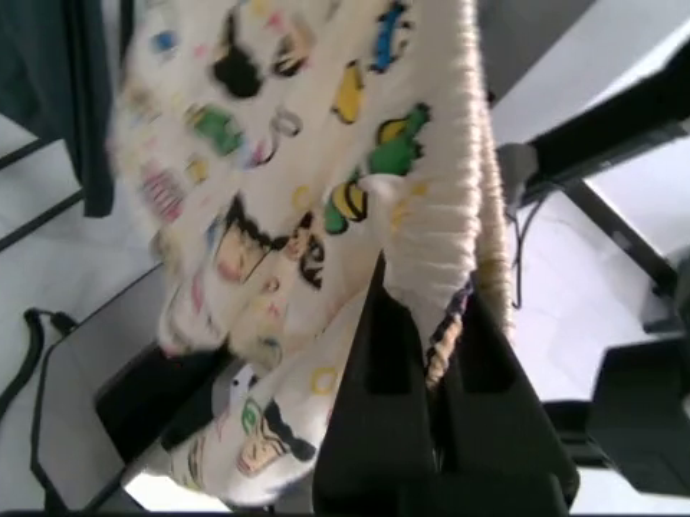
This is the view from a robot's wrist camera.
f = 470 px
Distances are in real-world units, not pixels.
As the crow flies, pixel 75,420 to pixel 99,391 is 5 cm.
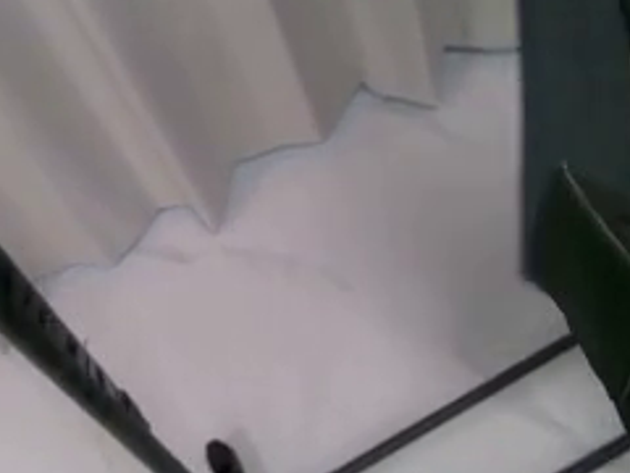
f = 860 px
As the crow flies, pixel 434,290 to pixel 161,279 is 43 cm.
